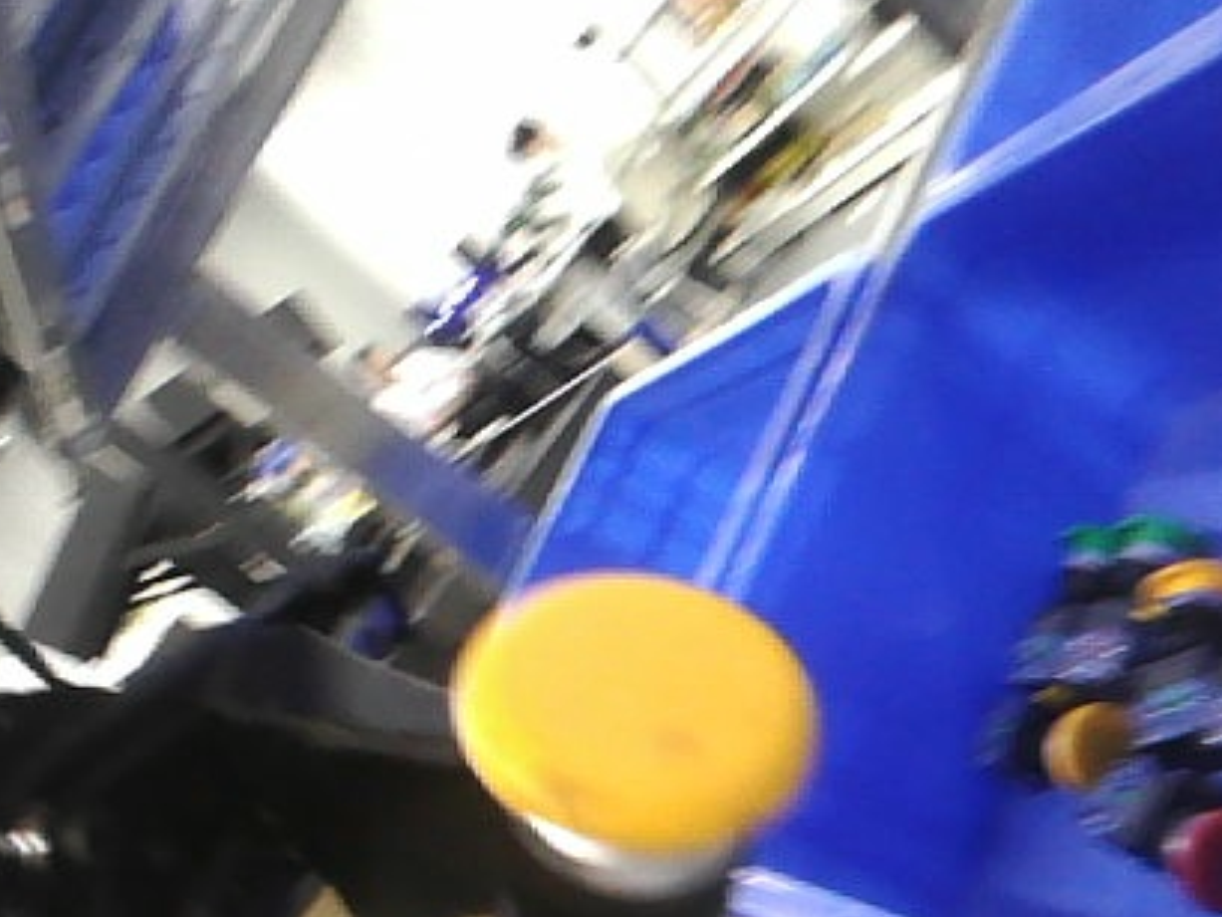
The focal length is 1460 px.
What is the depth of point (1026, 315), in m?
0.684
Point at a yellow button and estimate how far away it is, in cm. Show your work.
Location: (631, 709)
Edge pixels: (463, 648), (806, 772)
Size in pixels = sqrt((806 - 463)^2 + (772 - 648)^2) = 365 px
Physical size ≈ 3.8 cm
Distance from the camera = focal length * physical size / size in pixels = 1460 * 3.8 / 365 = 15.2 cm
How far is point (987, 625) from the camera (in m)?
0.682
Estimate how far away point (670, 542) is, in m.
1.149
